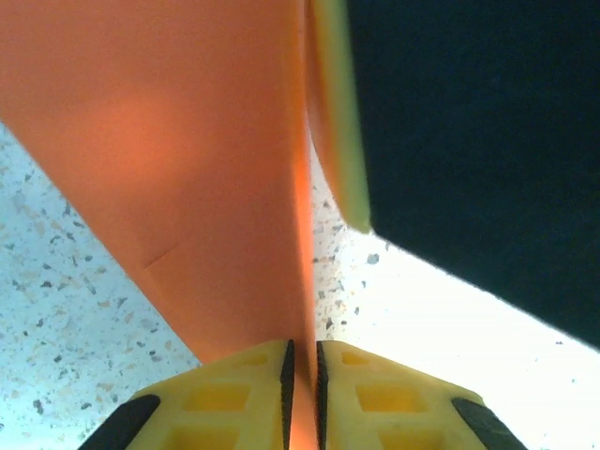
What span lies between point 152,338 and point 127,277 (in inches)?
0.75

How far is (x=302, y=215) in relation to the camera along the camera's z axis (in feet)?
0.34

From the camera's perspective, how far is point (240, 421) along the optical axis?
5.7 centimetres

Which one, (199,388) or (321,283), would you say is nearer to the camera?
(199,388)

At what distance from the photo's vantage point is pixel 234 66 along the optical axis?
3.81 inches

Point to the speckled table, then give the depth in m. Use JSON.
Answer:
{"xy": [56, 309], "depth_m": 0.100}

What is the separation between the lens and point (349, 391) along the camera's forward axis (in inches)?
2.56

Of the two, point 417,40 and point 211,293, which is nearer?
point 417,40

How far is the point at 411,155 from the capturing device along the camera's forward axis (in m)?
0.04

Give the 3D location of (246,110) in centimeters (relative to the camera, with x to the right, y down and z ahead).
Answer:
(-1.5, -3.1, 9.8)

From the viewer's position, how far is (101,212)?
9.8 cm

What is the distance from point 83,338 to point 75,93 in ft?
0.22

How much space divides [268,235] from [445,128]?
7.3cm

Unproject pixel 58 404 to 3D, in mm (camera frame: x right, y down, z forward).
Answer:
(-69, 52, 103)

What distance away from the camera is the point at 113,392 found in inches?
4.11

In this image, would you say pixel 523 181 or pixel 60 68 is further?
pixel 60 68

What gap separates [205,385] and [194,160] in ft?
0.19

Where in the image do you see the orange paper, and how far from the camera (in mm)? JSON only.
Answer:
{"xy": [187, 169], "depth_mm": 99}

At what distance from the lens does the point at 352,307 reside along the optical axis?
108mm
